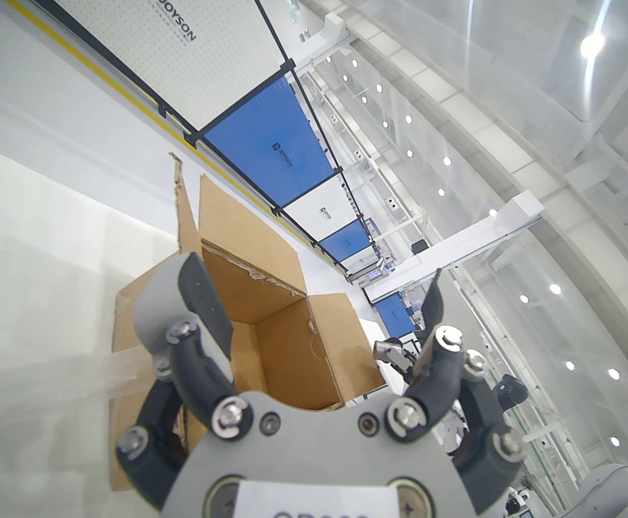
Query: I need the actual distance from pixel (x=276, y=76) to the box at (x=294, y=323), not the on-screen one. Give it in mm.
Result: 2282 mm.
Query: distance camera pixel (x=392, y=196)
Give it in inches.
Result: 288.4 in.
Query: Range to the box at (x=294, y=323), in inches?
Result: 20.4 in.
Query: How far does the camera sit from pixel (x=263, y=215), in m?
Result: 3.007 m.
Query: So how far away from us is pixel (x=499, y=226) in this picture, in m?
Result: 5.188 m.
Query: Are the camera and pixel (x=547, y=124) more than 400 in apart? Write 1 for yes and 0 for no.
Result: 0
